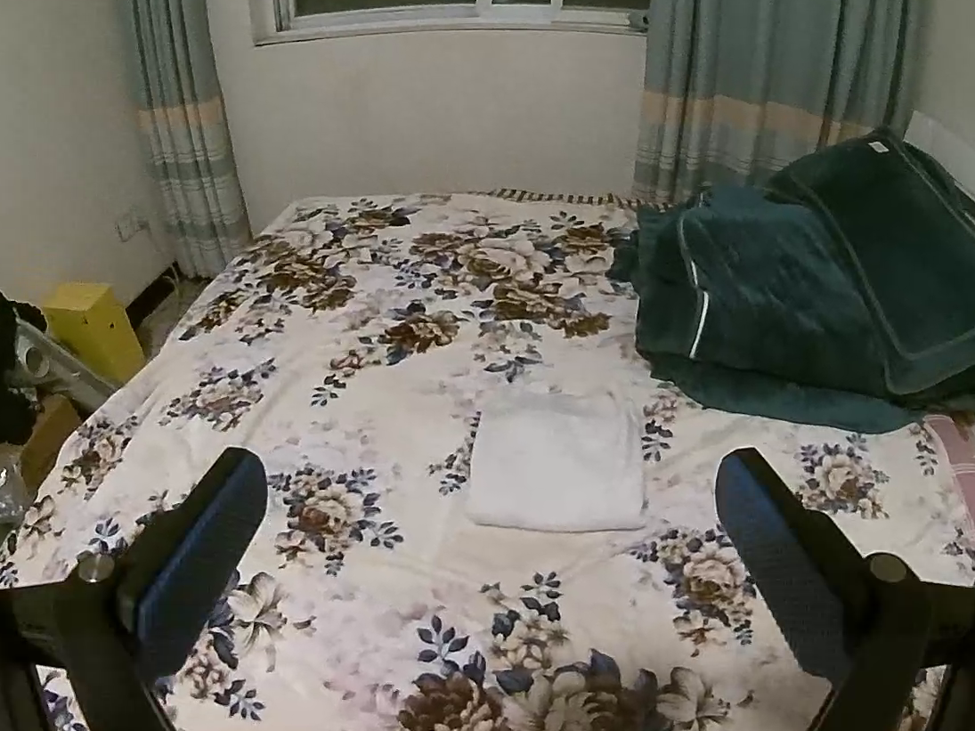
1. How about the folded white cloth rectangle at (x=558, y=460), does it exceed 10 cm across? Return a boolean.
True
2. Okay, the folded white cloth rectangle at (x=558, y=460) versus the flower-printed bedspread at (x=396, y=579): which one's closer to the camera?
Pretty sure it's the flower-printed bedspread.
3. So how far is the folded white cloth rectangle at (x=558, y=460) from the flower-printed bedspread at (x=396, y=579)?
I get 29.5 cm.
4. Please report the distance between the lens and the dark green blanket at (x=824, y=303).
I'd say 81.6 cm.
